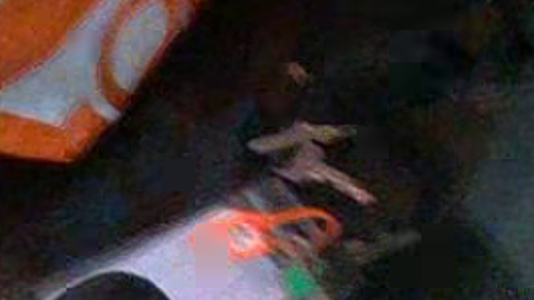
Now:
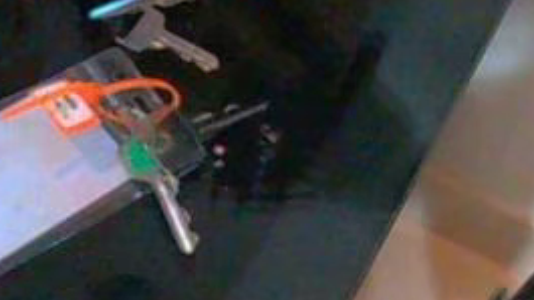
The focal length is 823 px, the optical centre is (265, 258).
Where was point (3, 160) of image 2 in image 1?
[175, 281]
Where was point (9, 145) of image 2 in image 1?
[180, 268]
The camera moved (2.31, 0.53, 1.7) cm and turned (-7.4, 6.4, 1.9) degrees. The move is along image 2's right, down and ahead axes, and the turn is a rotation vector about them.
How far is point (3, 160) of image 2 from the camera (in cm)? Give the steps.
Match in image 1: (175, 281)
Lens distortion: small
Corrected for the turn = (175, 281) rotated by (7.4, -6.4, -1.9) degrees = (79, 178)
Disparity in x = 79 − 3 = 76 px
Pixels from centre = 79 − 265 = -186 px
Depth = (focal length × move right − pixels from centre × move ahead) / disparity = (823 × 2.31 − (-186) × 1.7) / 76 = (1901.13 − (-316.2)) / 76 = 2217.33 / 76 = 29.2 cm
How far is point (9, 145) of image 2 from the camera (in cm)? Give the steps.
Match in image 1: (180, 268)
Lens distortion: small
Corrected for the turn = (180, 268) rotated by (7.4, -6.4, -1.9) degrees = (83, 165)
Disparity in x = 83 − 9 = 74 px
Pixels from centre = 83 − 265 = -182 px
Depth = (focal length × move right − pixels from centre × move ahead) / disparity = (823 × 2.31 − (-182) × 1.7) / 74 = (1901.13 − (-309.4)) / 74 = 2210.53 / 74 = 29.9 cm
